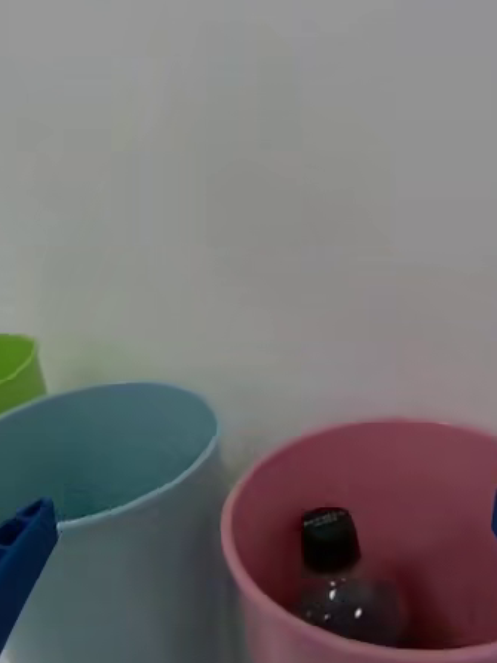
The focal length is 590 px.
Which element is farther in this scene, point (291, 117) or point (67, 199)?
point (67, 199)

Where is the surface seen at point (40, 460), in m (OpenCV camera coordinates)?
(-0.143, 0.089, 0.404)

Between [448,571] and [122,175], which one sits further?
[122,175]

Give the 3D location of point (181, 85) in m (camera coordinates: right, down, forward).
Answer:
(-0.042, -0.156, 0.374)

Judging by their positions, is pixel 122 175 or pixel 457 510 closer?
pixel 457 510

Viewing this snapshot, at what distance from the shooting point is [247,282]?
0.397 m

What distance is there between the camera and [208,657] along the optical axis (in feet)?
1.153

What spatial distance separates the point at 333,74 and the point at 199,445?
0.241 metres

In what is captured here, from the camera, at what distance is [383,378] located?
362mm

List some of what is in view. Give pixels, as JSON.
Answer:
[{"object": "PET bottle", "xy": [338, 585]}]

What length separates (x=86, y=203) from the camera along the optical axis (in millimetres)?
466

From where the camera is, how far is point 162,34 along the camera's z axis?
37.1 cm

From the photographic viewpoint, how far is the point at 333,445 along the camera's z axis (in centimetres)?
33.3

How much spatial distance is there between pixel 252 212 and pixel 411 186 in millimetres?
106

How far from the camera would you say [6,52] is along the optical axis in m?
0.461

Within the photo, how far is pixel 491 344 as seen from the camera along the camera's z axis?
12.31 inches

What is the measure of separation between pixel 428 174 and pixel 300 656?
234mm

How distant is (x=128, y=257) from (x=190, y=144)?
0.373ft
